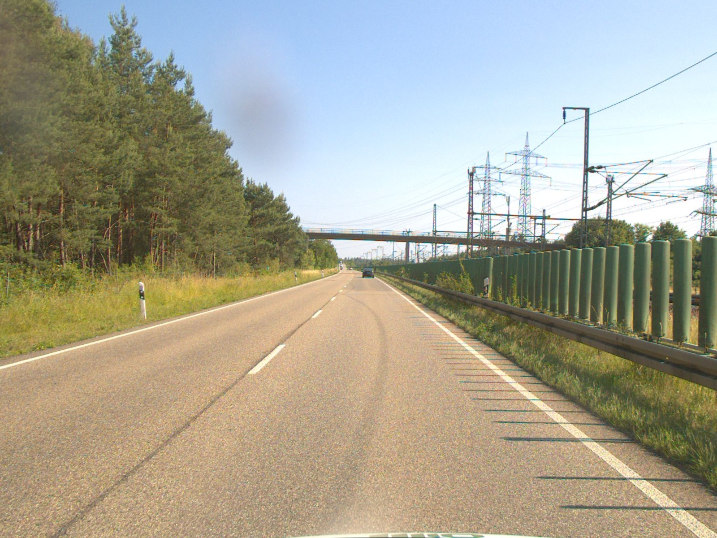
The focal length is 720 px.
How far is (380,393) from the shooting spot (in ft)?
29.3

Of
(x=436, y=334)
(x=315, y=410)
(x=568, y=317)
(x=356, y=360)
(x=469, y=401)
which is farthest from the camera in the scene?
(x=436, y=334)

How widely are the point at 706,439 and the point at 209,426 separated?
14.8 ft

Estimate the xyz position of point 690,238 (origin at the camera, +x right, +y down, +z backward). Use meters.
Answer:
(4.04, -0.36, -8.66)

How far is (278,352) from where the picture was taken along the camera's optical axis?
13.2 m

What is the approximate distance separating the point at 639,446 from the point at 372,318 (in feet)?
53.6

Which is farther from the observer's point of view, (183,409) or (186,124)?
(186,124)

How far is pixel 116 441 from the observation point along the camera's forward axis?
21.2 feet

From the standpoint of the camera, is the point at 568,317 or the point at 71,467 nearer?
the point at 71,467

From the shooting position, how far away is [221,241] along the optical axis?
1904 inches

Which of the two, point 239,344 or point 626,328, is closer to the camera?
point 626,328

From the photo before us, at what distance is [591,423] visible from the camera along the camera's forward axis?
24.0 feet

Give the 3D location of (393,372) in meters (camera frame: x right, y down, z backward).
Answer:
(0.52, 1.47, -10.76)

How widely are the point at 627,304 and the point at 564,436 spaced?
4.52 meters

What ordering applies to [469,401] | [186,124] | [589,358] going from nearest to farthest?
[469,401]
[589,358]
[186,124]

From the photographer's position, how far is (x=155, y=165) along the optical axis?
38984mm

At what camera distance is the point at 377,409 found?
799 centimetres

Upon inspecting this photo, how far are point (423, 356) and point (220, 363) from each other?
3.54 m

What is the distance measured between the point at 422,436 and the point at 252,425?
1717 mm

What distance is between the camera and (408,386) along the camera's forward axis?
9.54m

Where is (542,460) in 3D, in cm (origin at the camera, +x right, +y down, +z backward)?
(150, 148, -582)

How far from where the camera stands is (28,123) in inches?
793

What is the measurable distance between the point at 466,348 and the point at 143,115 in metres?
29.9
